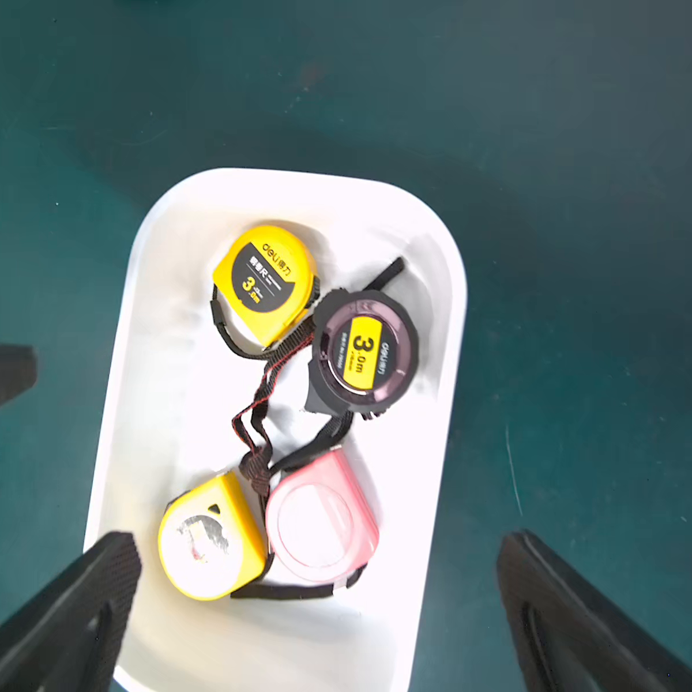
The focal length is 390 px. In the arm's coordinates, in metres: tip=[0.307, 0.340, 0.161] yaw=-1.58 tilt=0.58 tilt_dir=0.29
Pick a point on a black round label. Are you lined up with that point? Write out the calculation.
Black round label: at (264, 281)
Spot straight below the gripper: (353, 450)
Gap right in the image: about -0.048 m
Gap up in the image: about 0.093 m
Image right, in the arm's axes = (cos(yaw), sin(yaw)) = (cos(-1.58), sin(-1.58)) = (-0.009, -1.000)
Image up, in the arm's axes = (-sin(yaw), cos(yaw)) = (1.000, -0.009)
Move = gap right * image right + gap up * image up = -0.048 * (-0.009, -1.000) + 0.093 * (1.000, -0.009) = (0.093, 0.047) m
Target = tip + move = (0.307, 0.340) + (0.093, 0.047) = (0.400, 0.387) m
Length of the move = sqrt(0.093^2 + 0.047^2) = 0.104 m
Lined up (within 0.02 m)? 0.104 >= 0.02, so no
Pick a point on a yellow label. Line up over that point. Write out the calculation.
Yellow label: at (367, 353)
Spot straight below the gripper: (353, 450)
Gap right in the image: about 0.011 m
Gap up in the image: about 0.053 m
Image right, in the arm's axes = (cos(yaw), sin(yaw)) = (cos(-1.58), sin(-1.58)) = (-0.009, -1.000)
Image up, in the arm's axes = (-sin(yaw), cos(yaw)) = (1.000, -0.009)
Move = gap right * image right + gap up * image up = 0.011 * (-0.009, -1.000) + 0.053 * (1.000, -0.009) = (0.053, -0.011) m
Target = tip + move = (0.307, 0.340) + (0.053, -0.011) = (0.360, 0.329) m
Length of the move = sqrt(0.053^2 + (-0.011)^2) = 0.054 m
Already lined up (within 0.02 m)? 0.054 >= 0.02, so no
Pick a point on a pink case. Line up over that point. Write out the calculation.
Pink case: at (322, 526)
Spot straight below the gripper: (353, 450)
Gap right in the image: about -0.017 m
Gap up in the image: about -0.038 m
Image right, in the arm's axes = (cos(yaw), sin(yaw)) = (cos(-1.58), sin(-1.58)) = (-0.009, -1.000)
Image up, in the arm's axes = (-sin(yaw), cos(yaw)) = (1.000, -0.009)
Move = gap right * image right + gap up * image up = -0.017 * (-0.009, -1.000) + (-0.038) * (1.000, -0.009) = (-0.038, 0.017) m
Target = tip + move = (0.307, 0.340) + (-0.038, 0.017) = (0.269, 0.357) m
Length of the move = sqrt((-0.038)^2 + 0.017^2) = 0.042 m
Already lined up (within 0.02 m)? 0.042 >= 0.02, so no
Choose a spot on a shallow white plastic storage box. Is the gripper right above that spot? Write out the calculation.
Shallow white plastic storage box: at (163, 371)
Spot straight below the gripper: (353, 450)
Gap right in the image: about -0.109 m
Gap up in the image: about 0.044 m
Image right, in the arm's axes = (cos(yaw), sin(yaw)) = (cos(-1.58), sin(-1.58)) = (-0.009, -1.000)
Image up, in the arm's axes = (-sin(yaw), cos(yaw)) = (1.000, -0.009)
Move = gap right * image right + gap up * image up = -0.109 * (-0.009, -1.000) + 0.044 * (1.000, -0.009) = (0.045, 0.109) m
Target = tip + move = (0.307, 0.340) + (0.045, 0.109) = (0.352, 0.449) m
Length of the move = sqrt(0.045^2 + 0.109^2) = 0.118 m
Lined up (within 0.02 m)? 0.118 >= 0.02, so no
